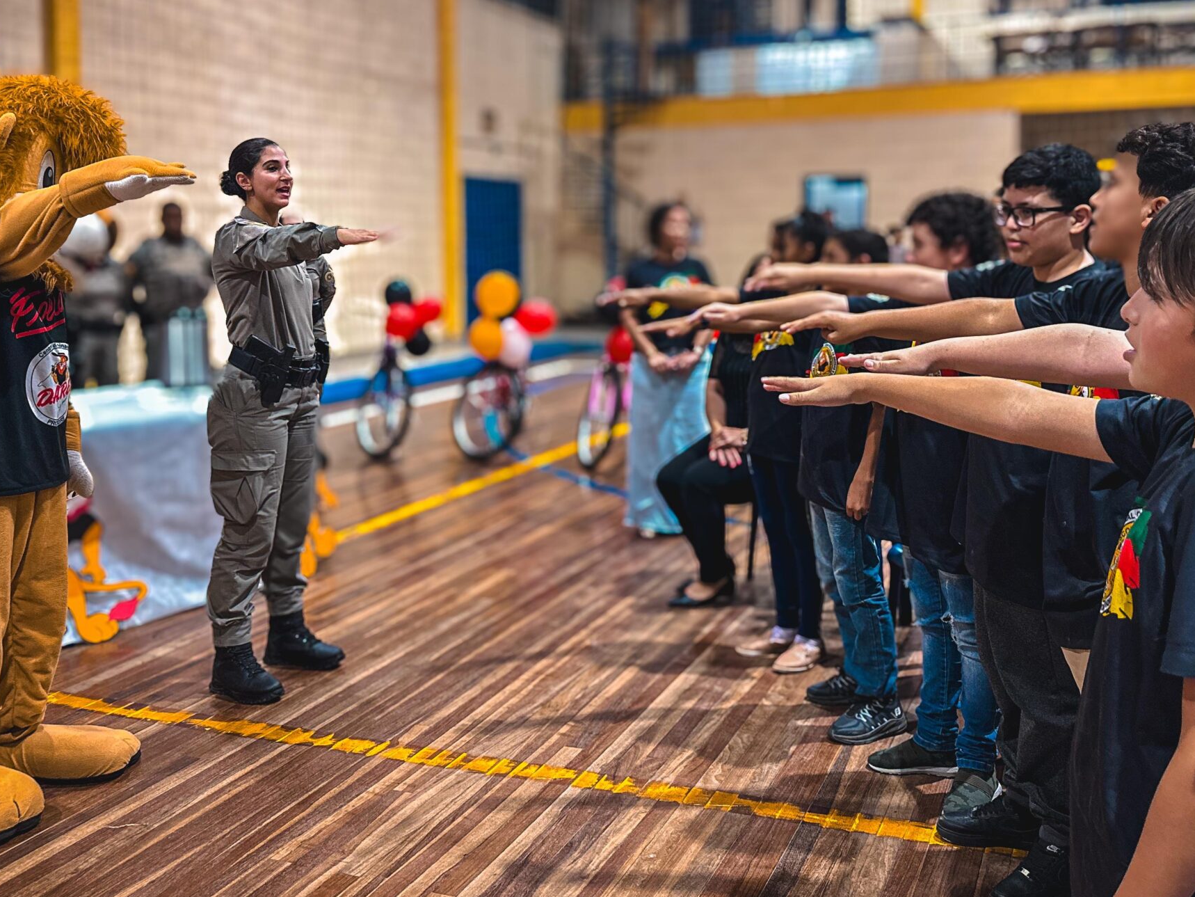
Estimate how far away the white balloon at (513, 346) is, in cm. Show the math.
Edge pixels: (513, 316), (510, 368)
True size ≈ 32.5 cm
Apparent size = sqrt((513 - 510)^2 + (368 - 316)^2) = 52 px
Focal length ≈ 1110 px
Distance from the camera = focal length * true size / apparent size = 1110 * 32.5 / 52 = 693.8 cm
